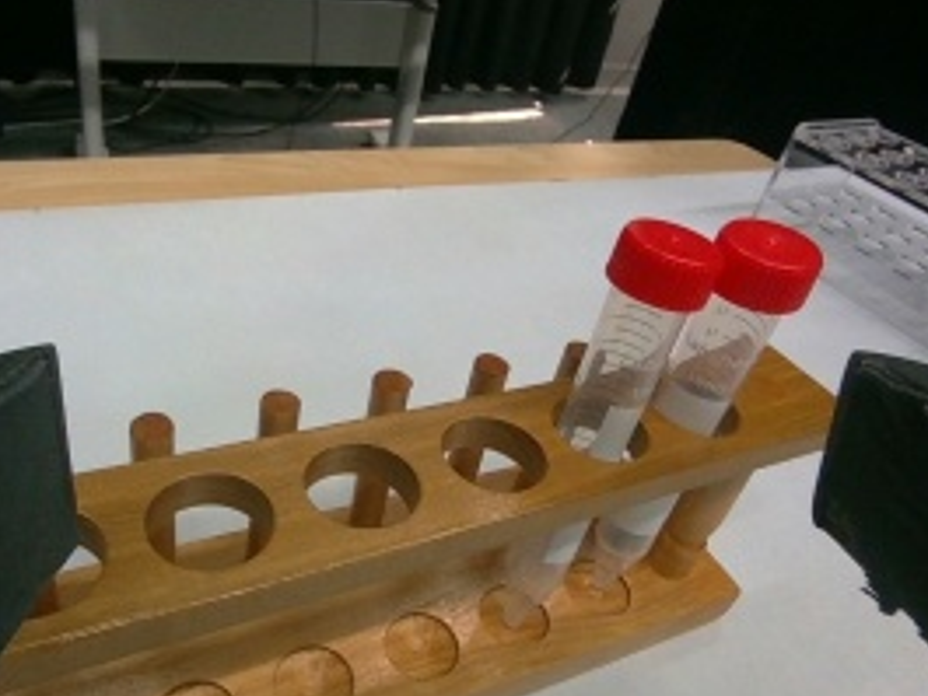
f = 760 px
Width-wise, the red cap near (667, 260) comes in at 2cm.
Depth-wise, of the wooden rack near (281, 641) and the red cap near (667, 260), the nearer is the red cap.
